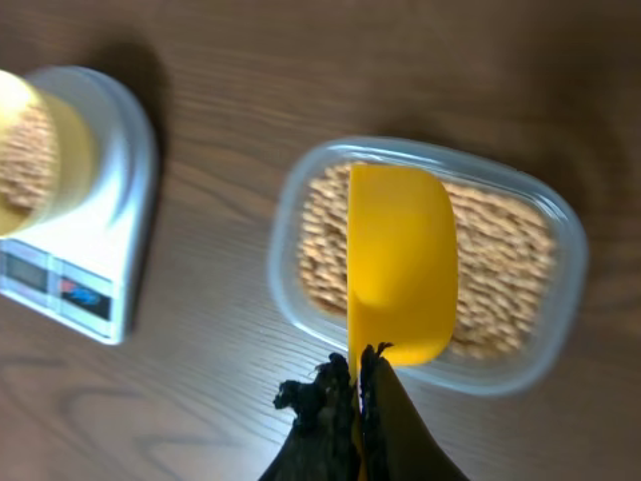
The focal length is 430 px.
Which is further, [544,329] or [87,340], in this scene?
[87,340]

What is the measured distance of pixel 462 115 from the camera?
10.93 inches

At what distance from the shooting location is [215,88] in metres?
0.343

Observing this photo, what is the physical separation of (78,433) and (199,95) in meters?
0.339

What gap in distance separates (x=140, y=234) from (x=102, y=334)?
0.097m

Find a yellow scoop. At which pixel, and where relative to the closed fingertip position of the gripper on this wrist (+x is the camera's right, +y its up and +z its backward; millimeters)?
(401,259), offset (16, 29, -15)

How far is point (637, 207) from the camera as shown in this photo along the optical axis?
9.68 inches

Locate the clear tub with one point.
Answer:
(562, 287)

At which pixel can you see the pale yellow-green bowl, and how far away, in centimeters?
(2, 150), 35.8 centimeters

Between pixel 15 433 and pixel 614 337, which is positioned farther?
pixel 15 433

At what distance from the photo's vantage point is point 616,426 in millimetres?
259

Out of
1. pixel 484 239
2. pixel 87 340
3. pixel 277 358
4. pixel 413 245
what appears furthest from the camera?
pixel 87 340

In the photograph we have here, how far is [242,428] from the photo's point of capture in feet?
1.173

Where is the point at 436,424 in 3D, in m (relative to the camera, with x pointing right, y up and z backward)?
(0.081, -0.128, -0.299)

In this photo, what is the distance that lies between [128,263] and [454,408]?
0.276m

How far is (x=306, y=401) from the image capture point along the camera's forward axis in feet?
0.258

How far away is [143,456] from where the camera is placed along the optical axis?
0.398 m

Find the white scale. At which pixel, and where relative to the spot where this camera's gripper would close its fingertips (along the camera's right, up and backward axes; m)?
(74, 267), offset (-0.216, 0.011, -0.287)

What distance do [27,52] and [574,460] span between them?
557mm

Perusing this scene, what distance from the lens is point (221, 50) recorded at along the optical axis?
33.9 centimetres

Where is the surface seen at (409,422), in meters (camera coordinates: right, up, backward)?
(0.014, -0.028, -0.066)
